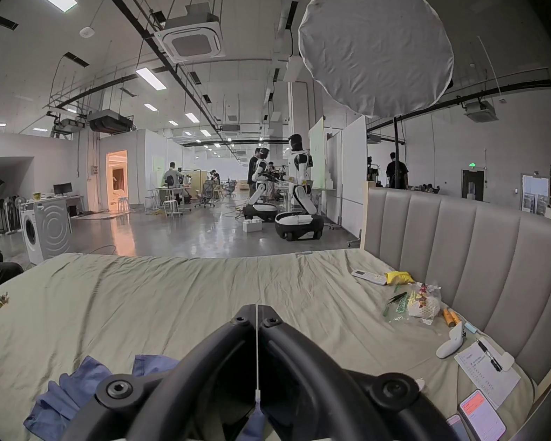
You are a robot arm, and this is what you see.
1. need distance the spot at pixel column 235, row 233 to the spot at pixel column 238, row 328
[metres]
3.415 m
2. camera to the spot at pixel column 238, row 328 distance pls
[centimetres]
8.1 cm
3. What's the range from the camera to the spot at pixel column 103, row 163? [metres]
5.301 m
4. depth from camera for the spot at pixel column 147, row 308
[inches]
19.7 in
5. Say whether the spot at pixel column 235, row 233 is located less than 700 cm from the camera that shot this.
yes
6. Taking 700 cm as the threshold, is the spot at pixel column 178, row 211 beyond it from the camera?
no
